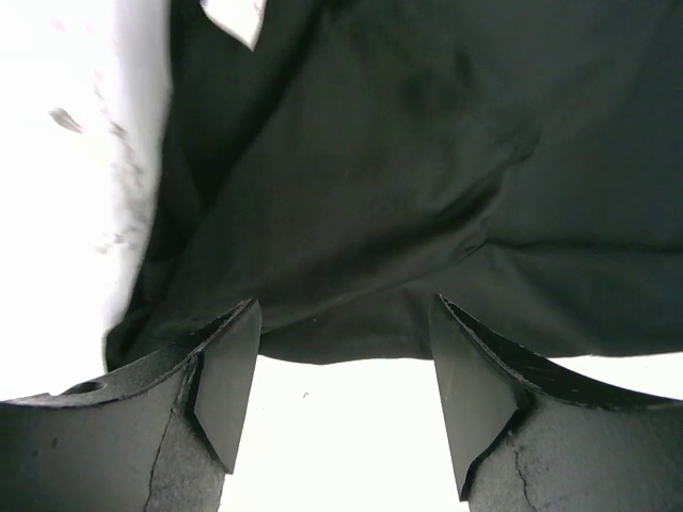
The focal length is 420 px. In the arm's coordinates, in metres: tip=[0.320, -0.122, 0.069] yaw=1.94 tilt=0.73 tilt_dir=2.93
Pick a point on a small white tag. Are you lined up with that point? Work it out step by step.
Small white tag: pixel (236, 16)
Where the gripper would land if it went straight down: (292, 268)
Offset right in the picture ≈ -0.019 m
Offset up in the picture ≈ 0.104 m
Picture right, in the arm's axes = (cos(yaw), sin(yaw)) = (cos(1.94), sin(1.94)) = (-0.361, 0.933)
Picture up, in the arm's axes = (-sin(yaw), cos(yaw)) = (-0.933, -0.361)
Move = offset right × picture right + offset up × picture up = -0.019 × (-0.361, 0.933) + 0.104 × (-0.933, -0.361) = (-0.090, -0.055) m
Goal = tip + move = (0.320, -0.122) + (-0.090, -0.055) = (0.230, -0.177) m
Distance to move = √((-0.090)² + (-0.055)²) = 0.105 m
Lined up (within 0.02 m)? 0.105 ≥ 0.02, so no
